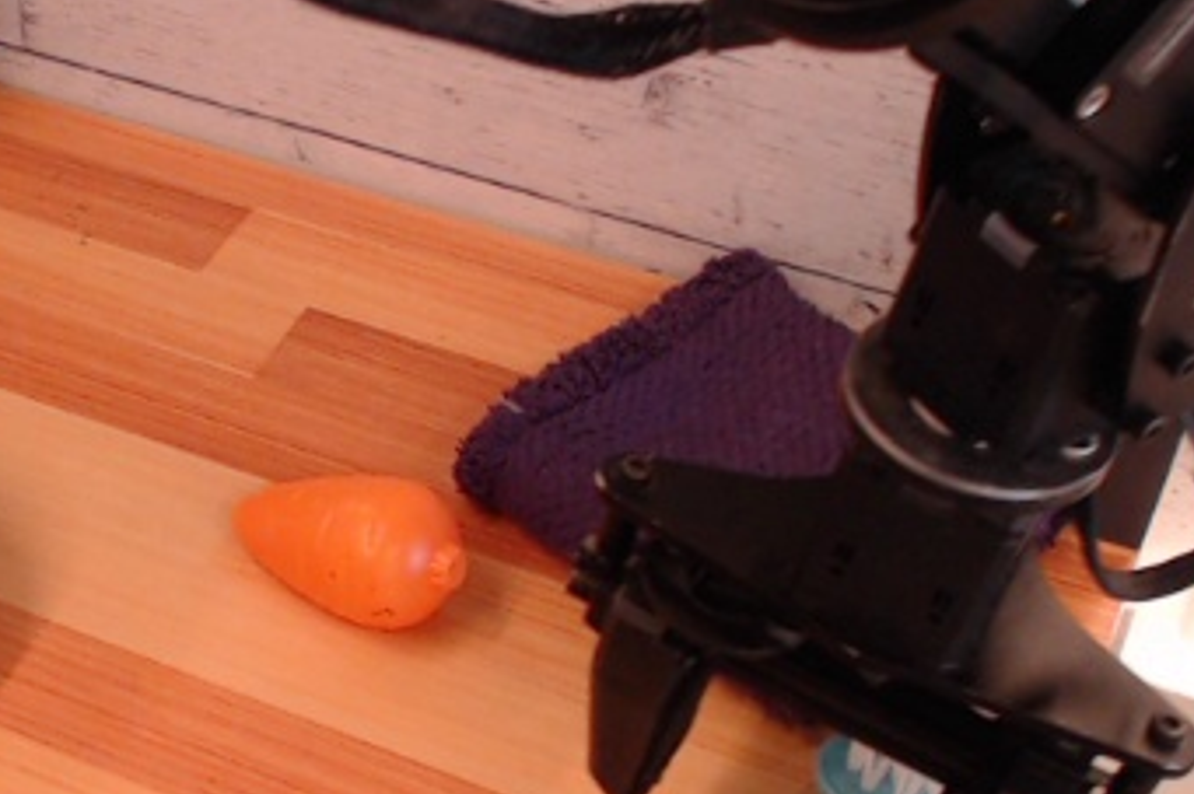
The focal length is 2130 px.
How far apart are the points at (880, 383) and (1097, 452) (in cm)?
3.2
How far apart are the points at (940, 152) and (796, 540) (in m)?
0.08
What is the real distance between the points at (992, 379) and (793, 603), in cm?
5.9
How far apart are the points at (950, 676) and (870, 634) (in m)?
0.01
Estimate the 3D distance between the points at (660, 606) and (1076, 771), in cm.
7.1
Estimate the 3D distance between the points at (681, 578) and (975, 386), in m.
0.07
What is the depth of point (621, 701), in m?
0.37
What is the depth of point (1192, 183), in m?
0.26
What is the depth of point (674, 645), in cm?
35.7
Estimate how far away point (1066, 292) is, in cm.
28.0
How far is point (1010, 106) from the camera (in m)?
0.30
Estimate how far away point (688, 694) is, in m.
0.39
